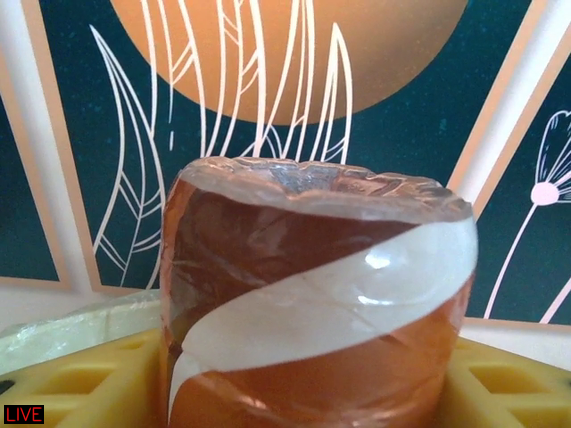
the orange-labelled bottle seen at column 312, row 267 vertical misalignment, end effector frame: Up 42mm.
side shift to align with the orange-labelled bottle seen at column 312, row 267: Right 3mm.
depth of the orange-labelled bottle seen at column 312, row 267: 52mm.
